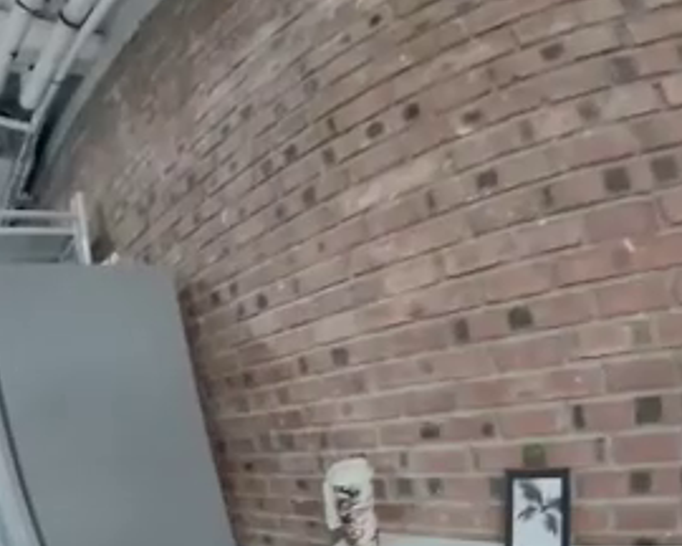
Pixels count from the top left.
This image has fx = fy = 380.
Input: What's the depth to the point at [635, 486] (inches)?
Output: 18.4 in, roughly.
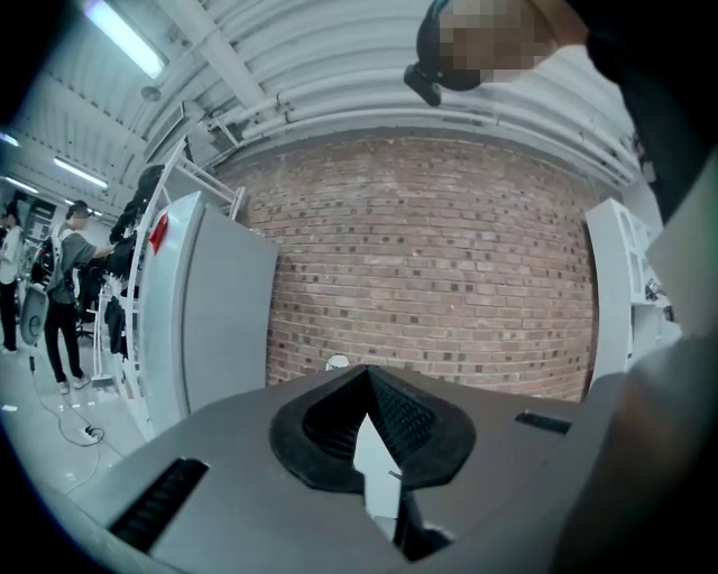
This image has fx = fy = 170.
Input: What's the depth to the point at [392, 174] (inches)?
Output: 36.5 in, roughly.
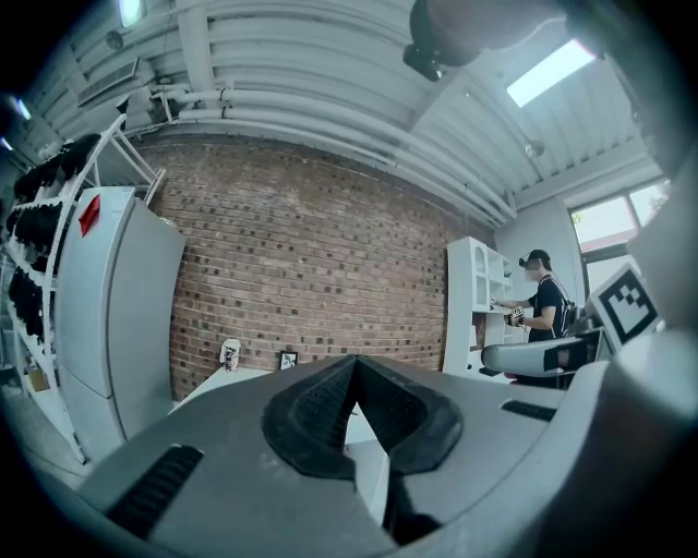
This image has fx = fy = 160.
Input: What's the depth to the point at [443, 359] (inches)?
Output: 52.3 in, roughly.
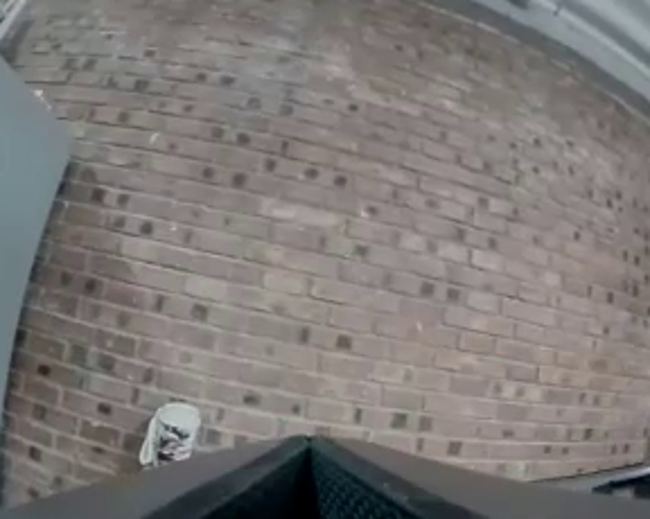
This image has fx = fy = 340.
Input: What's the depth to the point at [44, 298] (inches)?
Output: 27.2 in, roughly.
